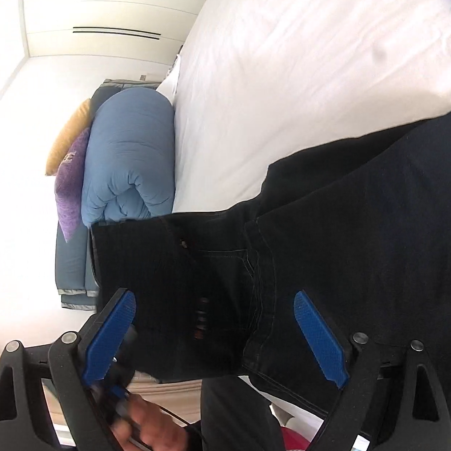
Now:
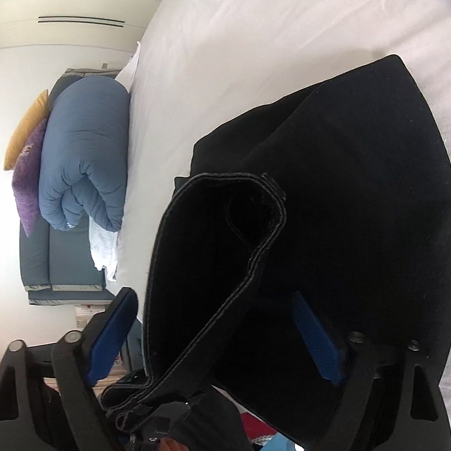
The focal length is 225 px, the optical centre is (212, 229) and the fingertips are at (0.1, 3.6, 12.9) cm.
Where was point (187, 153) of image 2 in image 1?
[250, 171]
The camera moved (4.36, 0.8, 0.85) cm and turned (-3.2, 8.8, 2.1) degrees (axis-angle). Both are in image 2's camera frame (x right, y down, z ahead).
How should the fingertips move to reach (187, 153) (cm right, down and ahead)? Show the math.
In image 1: (250, 171)
Lens distortion: too large to triangulate
Estimated depth: about 31.0 cm
Right of the camera: about -3.7 cm
Down from the camera: about -11.0 cm
From the fingertips = (right, down, depth) - fingertips = (-3.7, -11.0, 31.0) - (0.1, 3.6, 12.9) = (-3.8, -14.6, 18.1) cm
Is that point where the fingertips would close? no
